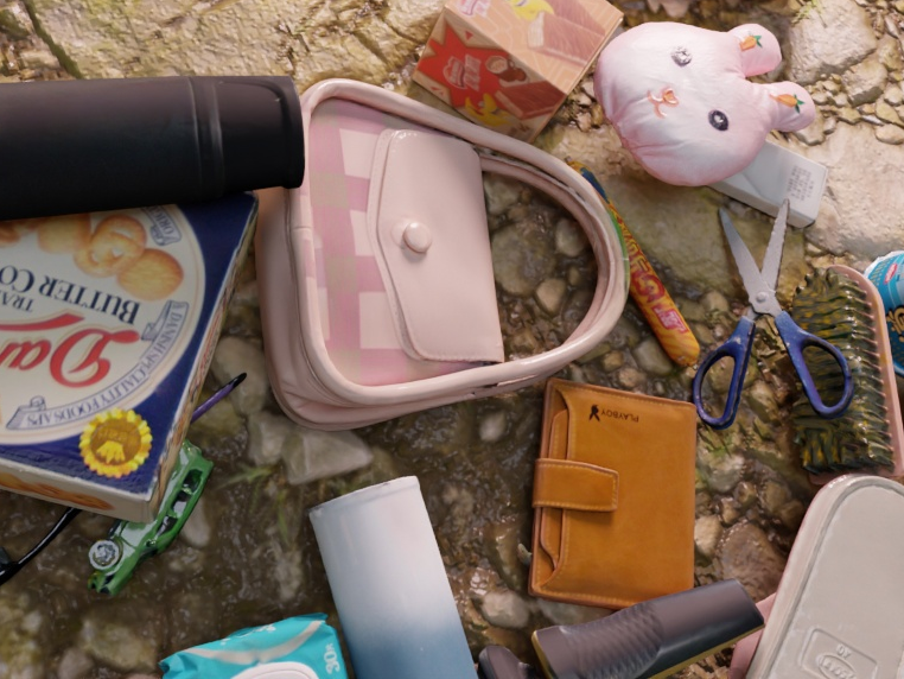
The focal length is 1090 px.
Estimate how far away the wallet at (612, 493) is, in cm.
65.8
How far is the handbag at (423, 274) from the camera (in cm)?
66.2
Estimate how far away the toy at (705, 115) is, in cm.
73.3
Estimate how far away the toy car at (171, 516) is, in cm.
58.1
